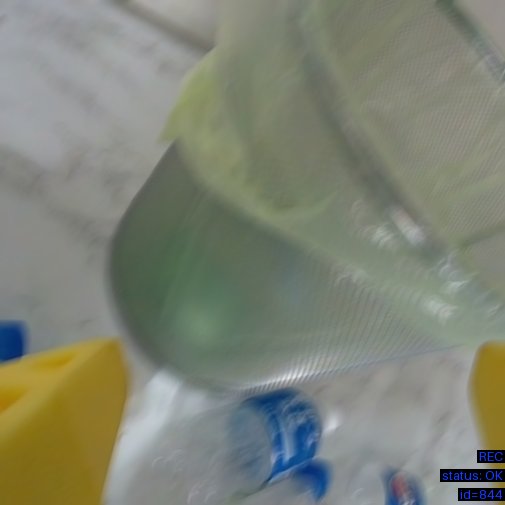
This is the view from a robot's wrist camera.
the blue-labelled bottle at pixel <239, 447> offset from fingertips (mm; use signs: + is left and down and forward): +45, +236, +141
